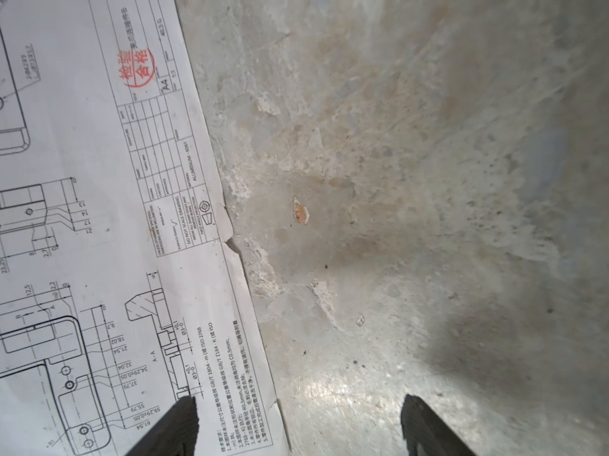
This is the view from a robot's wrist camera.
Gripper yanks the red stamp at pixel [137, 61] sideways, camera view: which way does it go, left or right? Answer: right
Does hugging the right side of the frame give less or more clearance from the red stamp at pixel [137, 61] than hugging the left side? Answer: more
